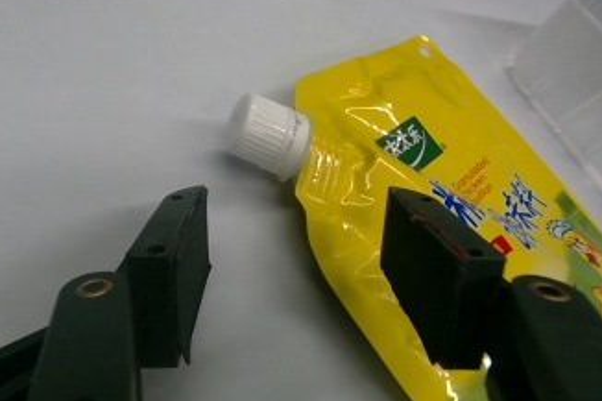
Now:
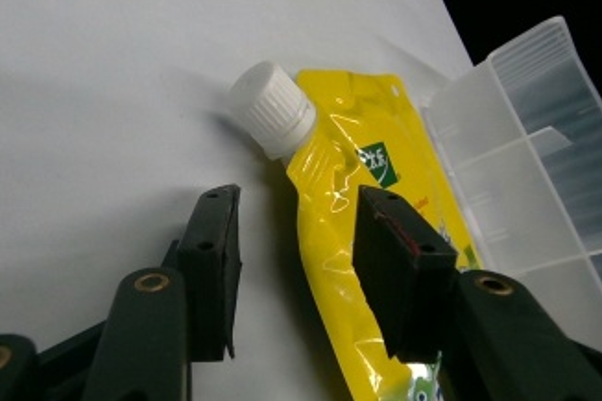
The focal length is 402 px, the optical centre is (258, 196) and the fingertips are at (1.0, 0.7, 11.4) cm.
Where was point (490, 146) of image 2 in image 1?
[599, 88]
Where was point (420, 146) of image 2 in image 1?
[468, 104]
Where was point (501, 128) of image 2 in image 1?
out of view
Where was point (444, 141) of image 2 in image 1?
[539, 97]
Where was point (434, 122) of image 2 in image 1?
[523, 80]
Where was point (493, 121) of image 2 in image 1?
[597, 57]
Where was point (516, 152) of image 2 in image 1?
out of view
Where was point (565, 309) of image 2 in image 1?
out of view
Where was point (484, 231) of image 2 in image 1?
out of view
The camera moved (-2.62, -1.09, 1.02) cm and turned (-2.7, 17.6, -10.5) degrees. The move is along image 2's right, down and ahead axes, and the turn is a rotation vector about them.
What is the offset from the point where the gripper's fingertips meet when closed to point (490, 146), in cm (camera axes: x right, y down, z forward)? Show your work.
Same point in image 1: (599, 88)
Lens distortion: small
Without the rotation = (599, 88) rotated by (2.7, -17.6, 10.5) degrees = (441, 132)
Parallax in x = 441 - 490 = -49 px
Pixels from centre = 441 - 258 = 183 px
Depth = (focal length * move right - pixels from centre * move ahead) / parallax = (402 * (-2.62) - 183 * 1.02) / (-49) = (-1053.24 - 186.66) / (-49) = -1239.9 / (-49) = 25.3 cm
Right of the camera = (x - centre x) * depth / focal length = (490 - 258) * 25.3 / 402 = 14.6 cm
Down from the camera = (y - centre y) * depth / focal length = (146 - 196) * 25.3 / 402 = -3.1 cm
Offset = (right, down, depth) - fingertips = (14.6, -3.1, 25.3) - (1.0, 0.7, 11.4) = (13.6, -3.8, 13.9) cm
Would closing now pinch that exact spot? no
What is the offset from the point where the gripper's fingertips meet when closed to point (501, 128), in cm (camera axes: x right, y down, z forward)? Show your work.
Same point in image 1: out of view, so can't triangulate
Estimated depth ~ 24.9 cm
Right of the camera = (x - centre x) * depth / focal length = (501 - 258) * 24.9 / 402 = 15.1 cm
Down from the camera = (y - centre y) * depth / focal length = (128 - 196) * 24.9 / 402 = -4.2 cm
Offset = (right, down, depth) - fingertips = (15.1, -4.2, 24.9) - (1.0, 0.7, 11.4) = (14.1, -4.9, 13.5) cm
Would closing now pinch that exact spot? no
